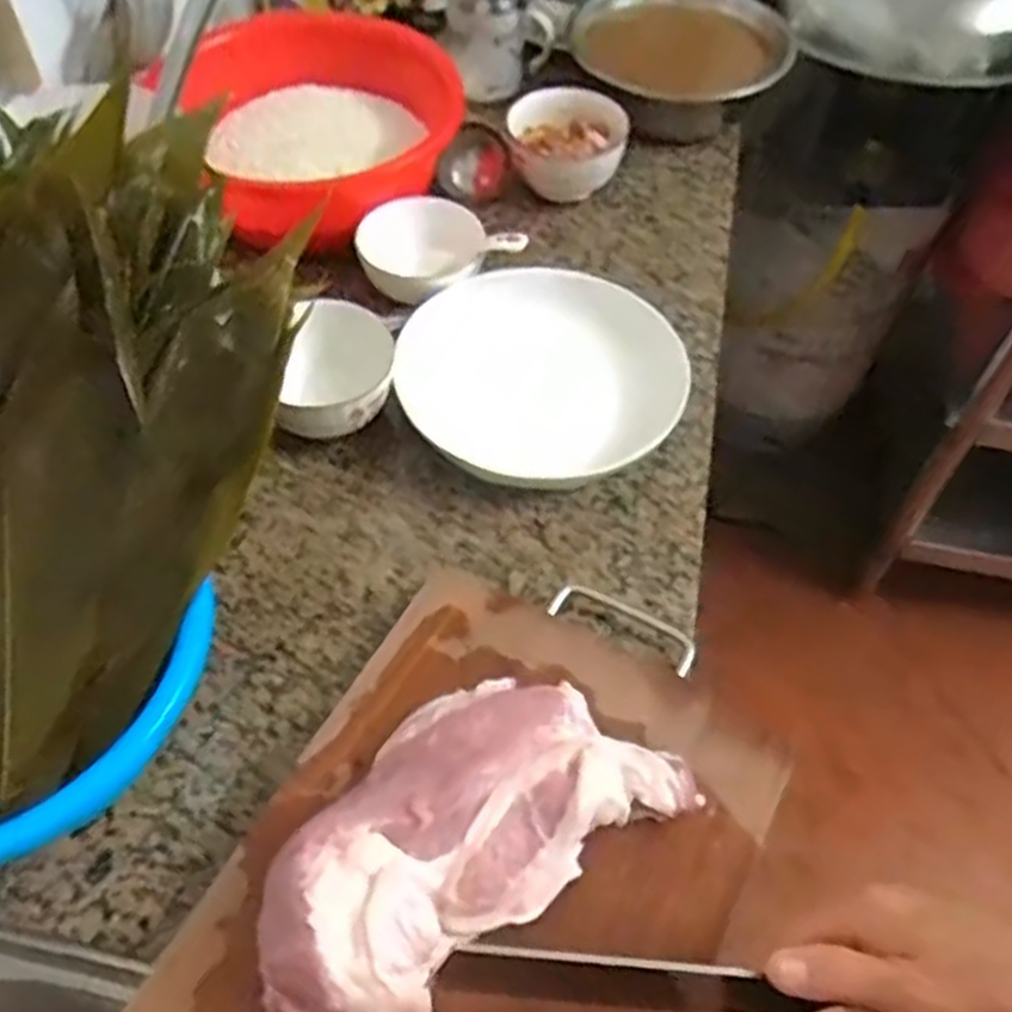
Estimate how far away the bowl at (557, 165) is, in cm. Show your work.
Edges: (506, 130), (630, 130)
Physical span ≈ 11.7 cm
Span in the image = 630 - 506 = 124 px
Focal length ≈ 920 px
Distance from the camera = focal length × physical span / span in the image = 920 × 11.7 / 124 = 86.8 cm
